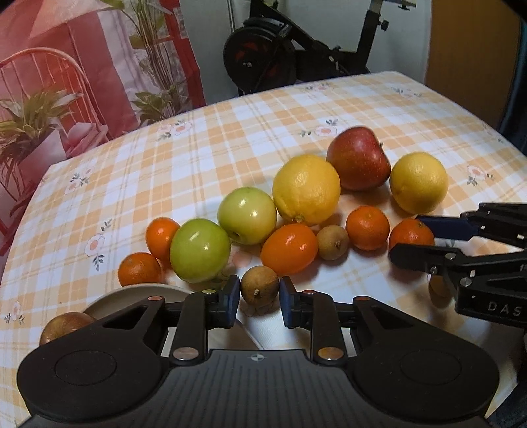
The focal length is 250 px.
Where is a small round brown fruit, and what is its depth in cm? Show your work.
Pixel: (259, 287)
Opposite edges: (259, 265), (259, 307)
Size in pixels = 307 - 265 = 42 px
True size: about 2.7 cm
Distance from the camera = focal length * true size / size in pixels = 250 * 2.7 / 42 = 16.1 cm
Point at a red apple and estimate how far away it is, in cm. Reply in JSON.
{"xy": [355, 153], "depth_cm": 19.4}
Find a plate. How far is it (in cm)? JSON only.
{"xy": [235, 337], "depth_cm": 14.3}
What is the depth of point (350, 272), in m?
0.18
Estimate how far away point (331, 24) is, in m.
0.98
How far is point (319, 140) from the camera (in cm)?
29.1
